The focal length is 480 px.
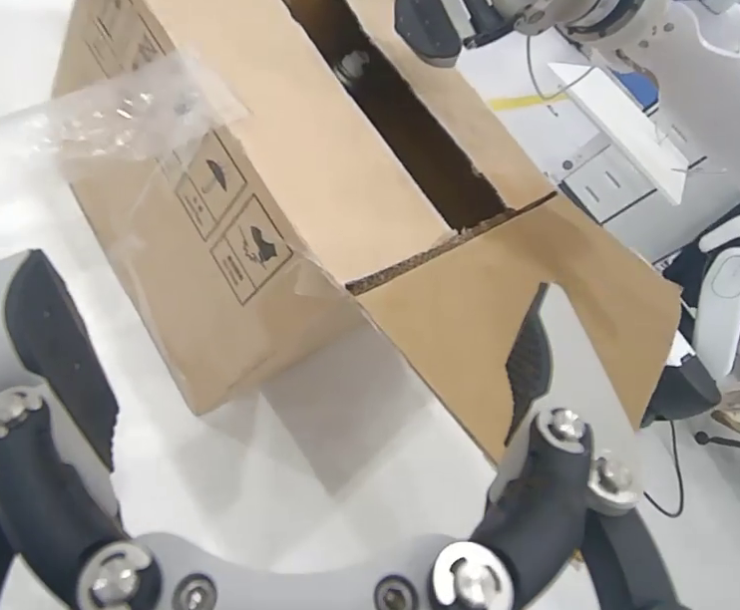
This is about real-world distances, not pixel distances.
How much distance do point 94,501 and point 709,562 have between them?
2.50 meters

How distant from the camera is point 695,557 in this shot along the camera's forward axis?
1934 millimetres

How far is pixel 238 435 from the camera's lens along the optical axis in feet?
1.01

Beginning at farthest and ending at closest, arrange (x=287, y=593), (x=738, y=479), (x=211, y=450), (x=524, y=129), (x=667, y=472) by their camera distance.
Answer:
(x=524, y=129) → (x=738, y=479) → (x=667, y=472) → (x=211, y=450) → (x=287, y=593)

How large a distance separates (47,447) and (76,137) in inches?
6.50

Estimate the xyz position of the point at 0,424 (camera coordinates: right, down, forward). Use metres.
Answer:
(-0.055, 0.019, 0.065)

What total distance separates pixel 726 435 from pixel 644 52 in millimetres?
2629

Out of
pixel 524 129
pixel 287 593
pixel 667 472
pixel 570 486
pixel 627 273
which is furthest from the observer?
pixel 524 129

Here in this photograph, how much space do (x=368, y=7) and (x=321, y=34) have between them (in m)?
0.04

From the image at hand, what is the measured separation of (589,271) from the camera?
0.32 m

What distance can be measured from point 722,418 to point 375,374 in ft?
7.48

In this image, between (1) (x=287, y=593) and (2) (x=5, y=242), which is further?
(2) (x=5, y=242)

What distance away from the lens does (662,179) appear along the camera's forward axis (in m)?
1.55

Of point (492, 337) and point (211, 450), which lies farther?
point (211, 450)

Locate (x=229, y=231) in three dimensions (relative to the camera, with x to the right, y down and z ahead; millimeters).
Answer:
(-66, -35, 220)

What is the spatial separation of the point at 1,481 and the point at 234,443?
25.2 cm

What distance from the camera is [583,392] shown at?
99mm

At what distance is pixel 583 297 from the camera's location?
0.29 m

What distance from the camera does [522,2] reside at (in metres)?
0.30

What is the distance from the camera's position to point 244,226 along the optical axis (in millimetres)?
213

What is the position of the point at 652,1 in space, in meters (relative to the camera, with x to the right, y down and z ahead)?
(0.192, -0.205, 0.323)

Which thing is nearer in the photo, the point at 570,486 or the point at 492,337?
the point at 570,486

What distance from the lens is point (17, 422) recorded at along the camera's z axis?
0.215ft
